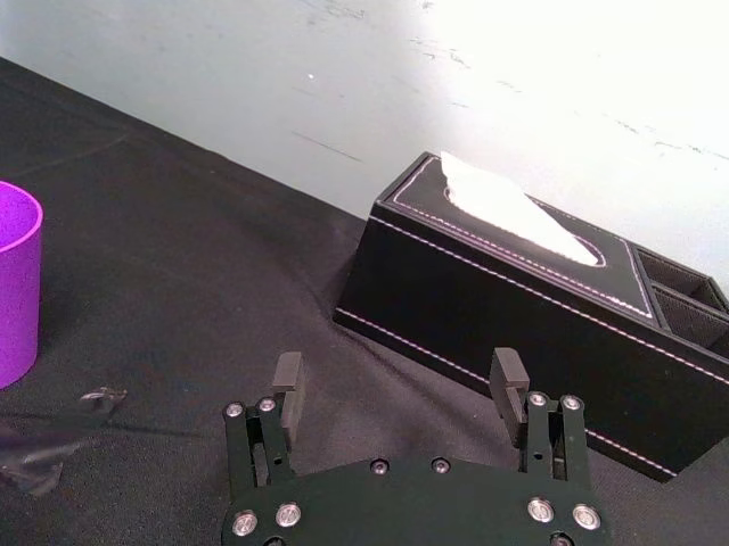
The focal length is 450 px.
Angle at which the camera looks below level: 33 degrees
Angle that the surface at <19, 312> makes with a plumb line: 8 degrees
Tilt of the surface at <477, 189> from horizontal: 28 degrees
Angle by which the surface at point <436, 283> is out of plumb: 1 degree
